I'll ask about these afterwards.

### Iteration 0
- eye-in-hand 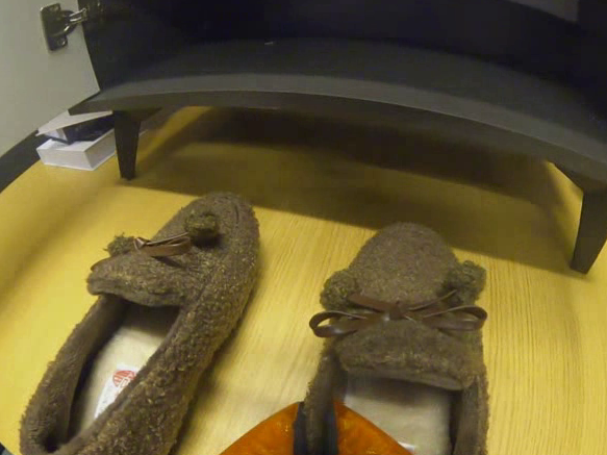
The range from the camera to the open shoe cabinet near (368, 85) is 0.20 meters.

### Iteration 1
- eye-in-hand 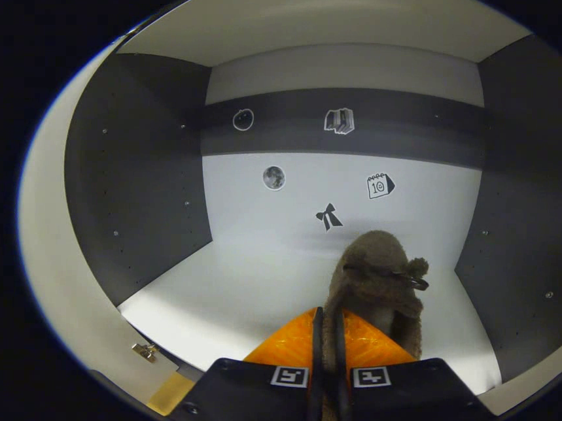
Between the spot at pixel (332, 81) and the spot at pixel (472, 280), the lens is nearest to the spot at pixel (472, 280).
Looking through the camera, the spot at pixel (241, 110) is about 0.34 meters away.
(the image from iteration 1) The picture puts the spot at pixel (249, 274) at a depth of 0.33 meters.
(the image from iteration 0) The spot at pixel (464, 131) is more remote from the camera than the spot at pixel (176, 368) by 0.04 meters.
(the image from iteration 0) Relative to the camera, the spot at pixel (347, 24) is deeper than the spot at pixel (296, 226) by 0.09 meters.
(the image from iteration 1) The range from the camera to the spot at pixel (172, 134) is 0.31 meters.
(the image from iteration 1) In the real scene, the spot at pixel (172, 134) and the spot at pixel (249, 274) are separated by 0.30 meters, point to point.
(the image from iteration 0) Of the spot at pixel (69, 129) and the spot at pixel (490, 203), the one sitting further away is the spot at pixel (69, 129).
